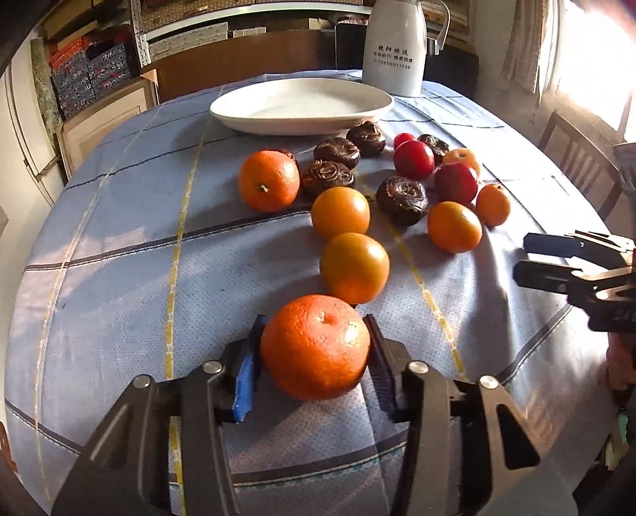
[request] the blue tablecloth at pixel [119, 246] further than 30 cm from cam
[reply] no
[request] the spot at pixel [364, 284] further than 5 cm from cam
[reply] yes
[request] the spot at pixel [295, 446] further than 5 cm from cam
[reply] yes
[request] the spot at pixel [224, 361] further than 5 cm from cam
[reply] yes
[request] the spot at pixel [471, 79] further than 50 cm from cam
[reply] yes
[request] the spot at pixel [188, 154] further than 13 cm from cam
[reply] yes
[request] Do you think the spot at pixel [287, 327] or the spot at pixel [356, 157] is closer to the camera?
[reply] the spot at pixel [287, 327]
